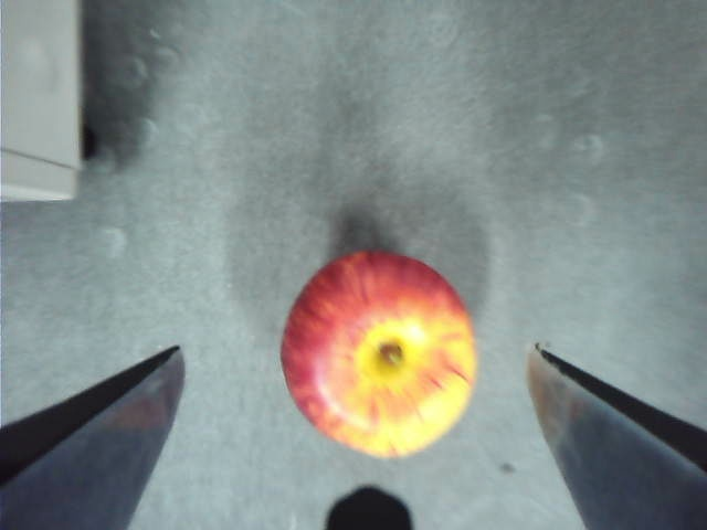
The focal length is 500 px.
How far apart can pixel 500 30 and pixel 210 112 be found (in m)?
0.140

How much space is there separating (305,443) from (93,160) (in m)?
0.169

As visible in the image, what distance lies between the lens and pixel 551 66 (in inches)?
8.97

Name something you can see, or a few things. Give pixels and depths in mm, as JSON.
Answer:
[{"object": "apple", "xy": [381, 351], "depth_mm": 174}]

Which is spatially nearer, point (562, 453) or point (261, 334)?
point (562, 453)

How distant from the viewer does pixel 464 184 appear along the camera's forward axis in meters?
0.231

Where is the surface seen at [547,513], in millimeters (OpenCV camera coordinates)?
(86, 116, 231)

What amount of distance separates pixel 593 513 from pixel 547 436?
0.021 metres

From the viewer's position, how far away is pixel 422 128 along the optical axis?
23.2 cm

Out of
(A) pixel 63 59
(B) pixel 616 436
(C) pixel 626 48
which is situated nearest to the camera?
(B) pixel 616 436

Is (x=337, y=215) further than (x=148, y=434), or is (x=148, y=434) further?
(x=337, y=215)

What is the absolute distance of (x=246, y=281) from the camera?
237mm

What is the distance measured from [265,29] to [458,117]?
0.329ft

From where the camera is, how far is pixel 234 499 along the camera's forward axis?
23.9 centimetres

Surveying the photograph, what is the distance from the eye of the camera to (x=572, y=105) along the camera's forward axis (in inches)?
8.95

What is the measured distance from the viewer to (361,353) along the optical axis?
171 mm

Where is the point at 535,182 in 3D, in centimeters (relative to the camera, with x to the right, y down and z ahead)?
(7.9, -3.7, 22.9)

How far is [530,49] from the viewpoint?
0.228m
